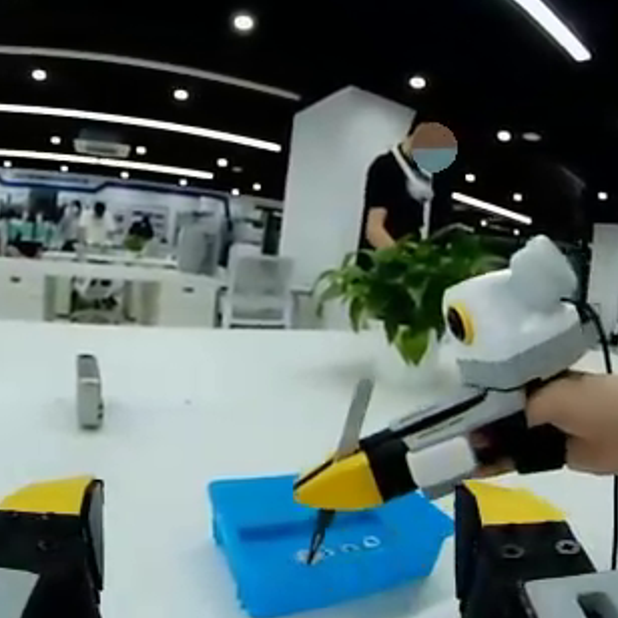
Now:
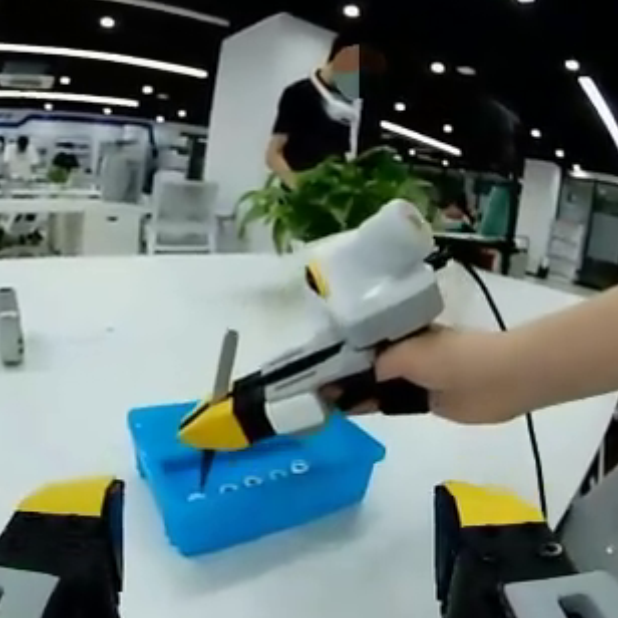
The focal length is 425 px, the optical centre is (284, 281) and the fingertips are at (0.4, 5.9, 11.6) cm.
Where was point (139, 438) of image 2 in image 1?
[218, 507]
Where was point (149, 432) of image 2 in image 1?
[230, 502]
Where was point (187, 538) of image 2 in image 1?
[258, 603]
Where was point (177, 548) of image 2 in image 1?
[247, 611]
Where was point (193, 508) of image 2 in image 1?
[267, 575]
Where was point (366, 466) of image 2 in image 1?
[435, 543]
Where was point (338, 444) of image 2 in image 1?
[410, 520]
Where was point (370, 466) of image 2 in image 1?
[439, 543]
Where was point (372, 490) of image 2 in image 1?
[439, 567]
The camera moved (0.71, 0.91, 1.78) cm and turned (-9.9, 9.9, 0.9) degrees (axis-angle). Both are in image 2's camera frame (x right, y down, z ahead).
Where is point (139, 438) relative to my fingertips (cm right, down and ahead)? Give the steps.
In image 1: (218, 507)
Lens distortion: too large to triangulate
Estimated depth ≈ 26.9 cm
Right of the camera ≈ -10.1 cm
Down from the camera ≈ 10.9 cm
From the fingertips = (right, down, depth) − fingertips = (-10.1, 10.9, 26.9) − (0.4, 5.9, 11.6) = (-10.5, 5.0, 15.3) cm
Between the fingers? no
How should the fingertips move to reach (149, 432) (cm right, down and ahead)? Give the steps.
In image 1: (230, 502)
Lens distortion: too large to triangulate
Estimated depth ≈ 30.3 cm
Right of the camera ≈ -10.4 cm
Down from the camera ≈ 11.7 cm
From the fingertips = (right, down, depth) − fingertips = (-10.4, 11.7, 30.3) − (0.4, 5.9, 11.6) = (-10.8, 5.8, 18.7) cm
Between the fingers? no
